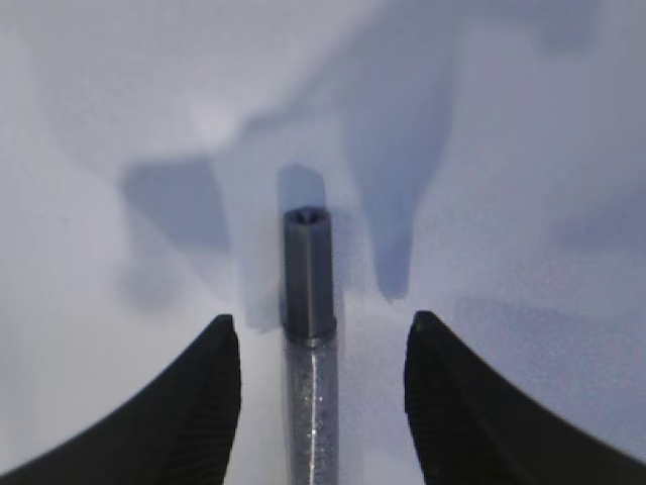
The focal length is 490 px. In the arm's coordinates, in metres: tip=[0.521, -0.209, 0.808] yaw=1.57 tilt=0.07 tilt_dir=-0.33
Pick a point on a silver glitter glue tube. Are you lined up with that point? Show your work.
Silver glitter glue tube: at (308, 322)
Where the gripper would land: (320, 324)
Offset right in the picture ≈ -0.003 m
Offset up in the picture ≈ 0.001 m
Picture right, in the arm's axes = (cos(yaw), sin(yaw)) = (cos(1.57), sin(1.57)) = (0.001, 1.000)
Picture up, in the arm's axes = (-sin(yaw), cos(yaw)) = (-1.000, 0.001)
Move = offset right × picture right + offset up × picture up = -0.003 × (0.001, 1.000) + 0.001 × (-1.000, 0.001) = (-0.001, -0.003) m
Target = tip + move = (0.521, -0.209) + (-0.001, -0.003) = (0.520, -0.212) m
Length of the move = √((-0.001)² + (-0.003)²) = 0.003 m
Lined up (within 0.02 m)? 0.003 < 0.02, so yes
